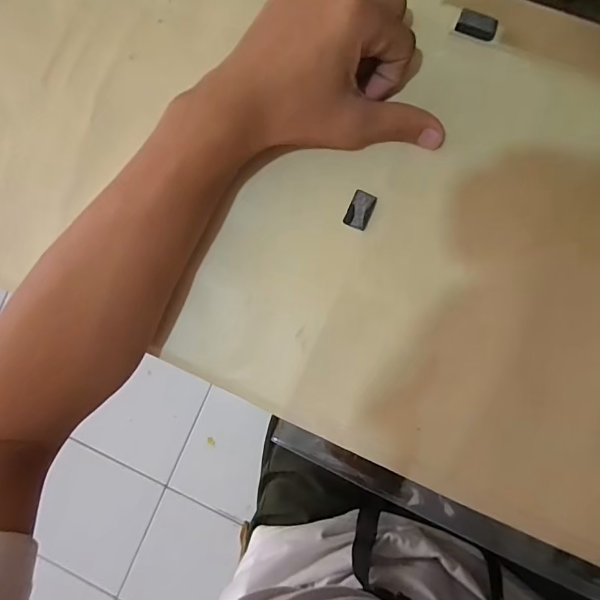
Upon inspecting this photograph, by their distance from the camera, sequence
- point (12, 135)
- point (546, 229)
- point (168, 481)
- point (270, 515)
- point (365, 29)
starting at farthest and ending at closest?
point (168, 481)
point (270, 515)
point (12, 135)
point (546, 229)
point (365, 29)

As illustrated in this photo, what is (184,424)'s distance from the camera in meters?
1.147

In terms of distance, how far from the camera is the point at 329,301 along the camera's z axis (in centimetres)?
26.9

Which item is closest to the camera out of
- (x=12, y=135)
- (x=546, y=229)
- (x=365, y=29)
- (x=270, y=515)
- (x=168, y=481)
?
(x=365, y=29)

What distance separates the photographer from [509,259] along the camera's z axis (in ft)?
0.853

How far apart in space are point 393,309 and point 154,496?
1123mm

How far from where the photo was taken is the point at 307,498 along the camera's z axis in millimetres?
516

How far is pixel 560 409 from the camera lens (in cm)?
25.9

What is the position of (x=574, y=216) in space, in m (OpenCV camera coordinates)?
(0.163, -0.050, 0.261)

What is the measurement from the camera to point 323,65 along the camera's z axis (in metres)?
0.226

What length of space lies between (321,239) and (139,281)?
4.34 inches

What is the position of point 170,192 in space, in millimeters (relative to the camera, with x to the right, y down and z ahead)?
(-70, -58, 228)

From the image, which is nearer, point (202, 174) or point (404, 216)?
point (202, 174)

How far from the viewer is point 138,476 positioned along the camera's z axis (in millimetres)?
1144

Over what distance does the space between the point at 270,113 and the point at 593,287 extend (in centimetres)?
21.3

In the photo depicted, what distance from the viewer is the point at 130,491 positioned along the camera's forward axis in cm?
114.1

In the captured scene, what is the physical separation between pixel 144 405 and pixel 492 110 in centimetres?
107.4

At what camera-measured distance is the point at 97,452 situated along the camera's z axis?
109.2 cm

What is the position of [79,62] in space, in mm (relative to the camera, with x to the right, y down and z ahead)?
(-152, -163, 288)

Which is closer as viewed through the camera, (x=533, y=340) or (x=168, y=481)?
(x=533, y=340)

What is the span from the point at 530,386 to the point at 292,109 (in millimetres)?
212

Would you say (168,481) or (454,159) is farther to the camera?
(168,481)

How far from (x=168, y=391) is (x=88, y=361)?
37.68 inches
